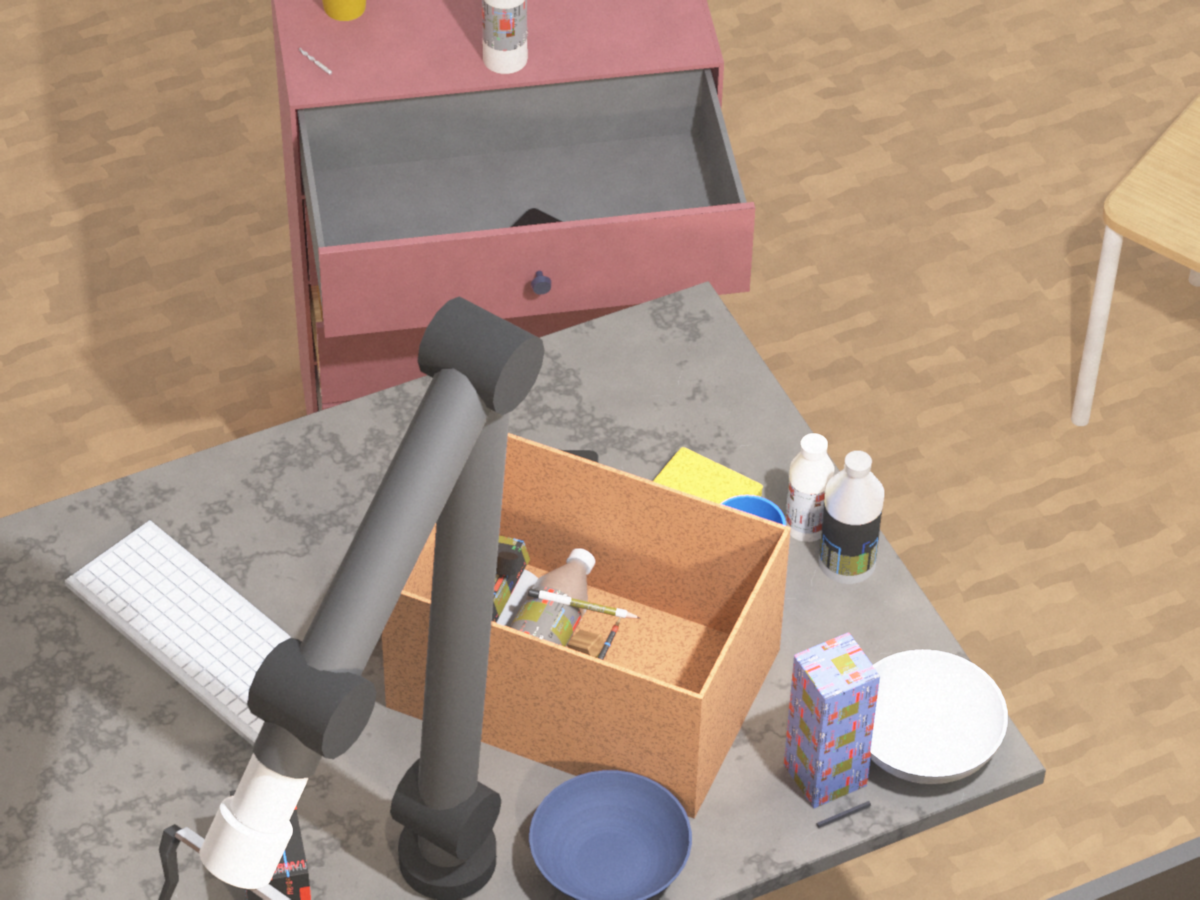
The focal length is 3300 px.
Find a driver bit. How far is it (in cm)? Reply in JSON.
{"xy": [843, 814], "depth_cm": 366.8}
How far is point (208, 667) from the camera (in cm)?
377.8
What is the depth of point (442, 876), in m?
3.572
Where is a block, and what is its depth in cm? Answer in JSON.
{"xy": [586, 643], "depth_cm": 374.2}
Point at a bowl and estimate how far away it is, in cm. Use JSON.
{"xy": [935, 717], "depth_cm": 376.1}
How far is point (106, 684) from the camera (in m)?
3.781
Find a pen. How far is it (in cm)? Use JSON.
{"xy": [581, 604], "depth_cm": 373.0}
